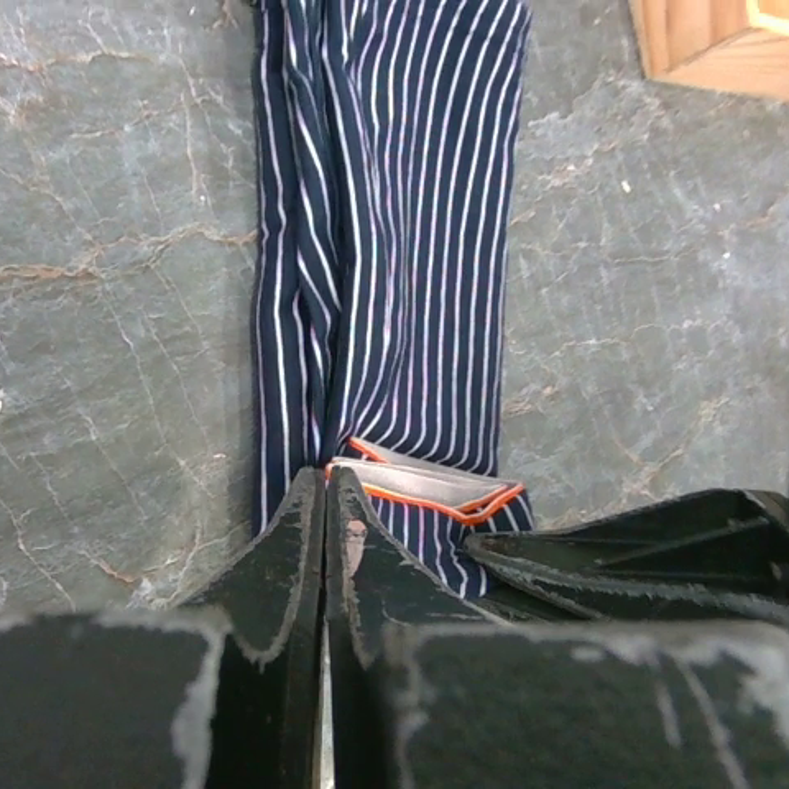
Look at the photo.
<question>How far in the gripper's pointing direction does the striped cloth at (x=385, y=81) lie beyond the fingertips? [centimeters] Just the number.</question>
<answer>15</answer>
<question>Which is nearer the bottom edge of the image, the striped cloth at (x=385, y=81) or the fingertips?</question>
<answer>the fingertips</answer>
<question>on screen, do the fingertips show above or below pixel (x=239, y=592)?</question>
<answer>above</answer>
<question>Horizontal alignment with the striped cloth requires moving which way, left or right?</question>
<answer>right</answer>
